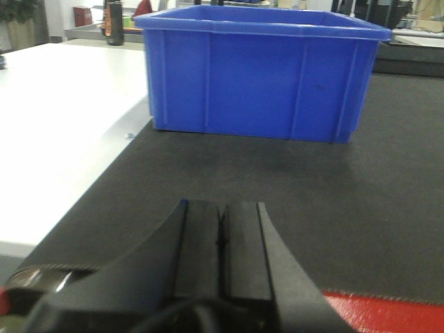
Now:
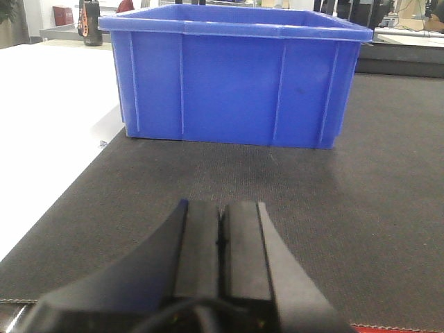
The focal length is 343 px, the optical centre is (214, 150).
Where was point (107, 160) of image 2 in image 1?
[136, 150]
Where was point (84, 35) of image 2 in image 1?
[107, 34]
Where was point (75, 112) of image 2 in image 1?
[102, 107]
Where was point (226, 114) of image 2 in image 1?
[247, 109]
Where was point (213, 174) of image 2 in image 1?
[235, 164]
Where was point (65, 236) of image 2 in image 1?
[105, 214]
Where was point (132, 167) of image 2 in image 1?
[160, 156]
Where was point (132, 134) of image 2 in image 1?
[159, 127]
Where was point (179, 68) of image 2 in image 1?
[204, 65]
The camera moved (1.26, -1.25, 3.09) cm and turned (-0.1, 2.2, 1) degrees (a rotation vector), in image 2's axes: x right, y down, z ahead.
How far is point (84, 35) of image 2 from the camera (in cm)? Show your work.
In image 1: (107, 34)
Lens distortion: small
With the camera's turn undone = (107, 34) rotated by (0.1, -2.2, -1) degrees = (90, 34)
Disparity in x = 90 - 84 = 6 px, too small to triangulate
Depth ≈ 144.1 cm
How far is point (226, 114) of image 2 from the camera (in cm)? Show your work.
In image 1: (247, 109)
Lens distortion: small
With the camera's turn undone = (247, 109) rotated by (0.1, -2.2, -1) degrees = (233, 108)
Disparity in x = 233 - 226 = 7 px, too small to triangulate
Depth ≈ 49.6 cm
